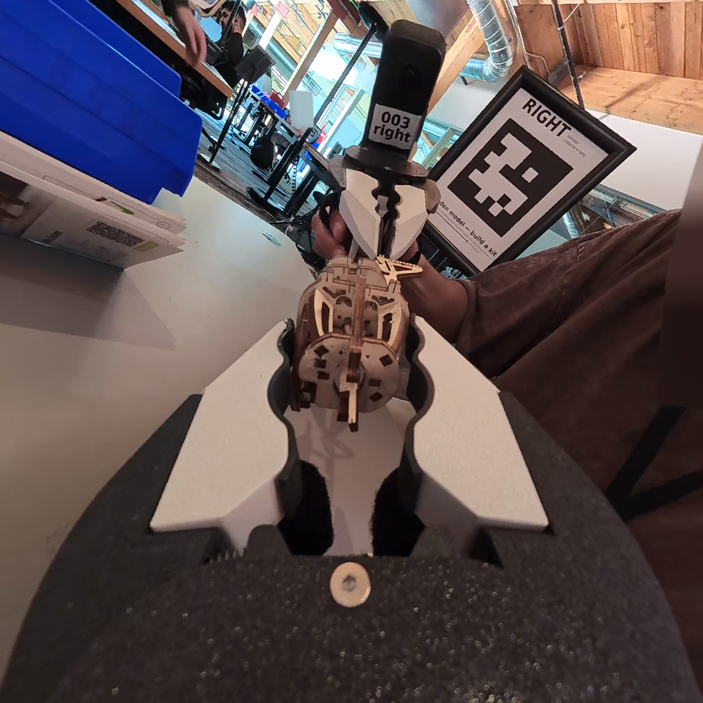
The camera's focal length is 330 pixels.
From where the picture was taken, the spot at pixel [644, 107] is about 3.1 metres away.
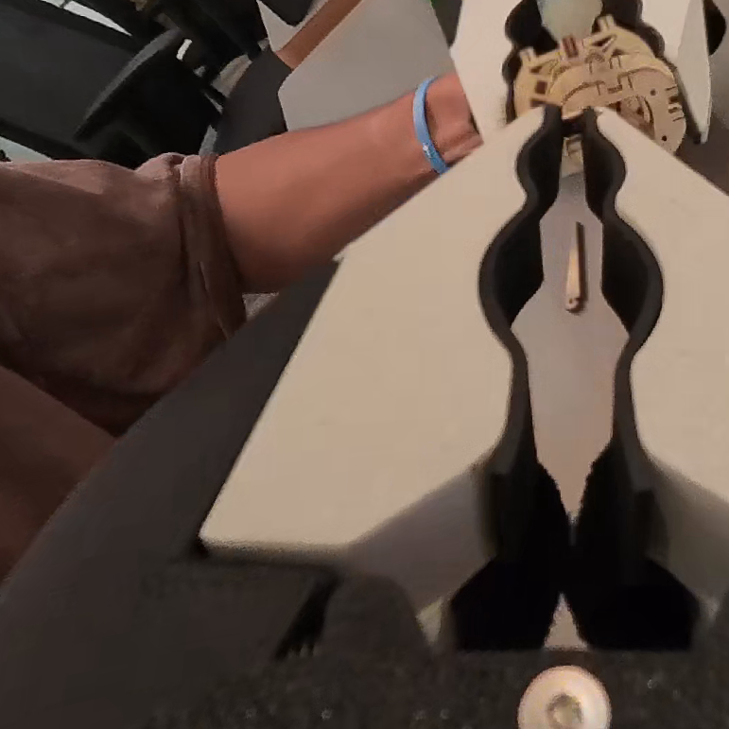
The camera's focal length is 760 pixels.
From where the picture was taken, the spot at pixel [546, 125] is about 0.1 metres away.
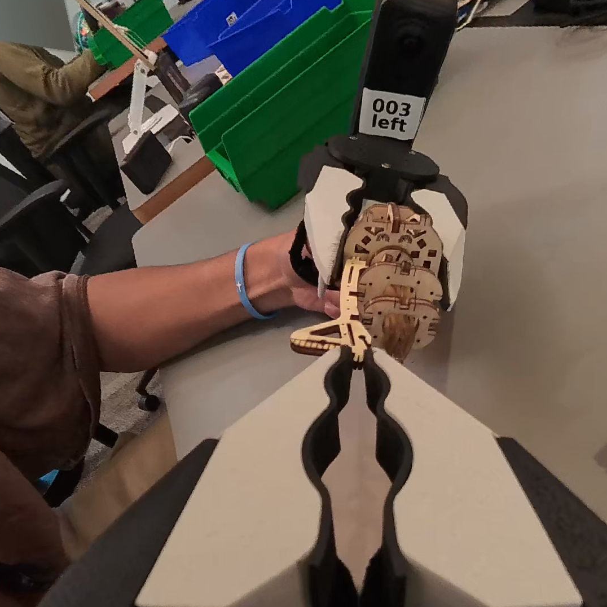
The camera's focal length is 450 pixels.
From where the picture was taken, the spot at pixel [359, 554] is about 0.2 metres away.
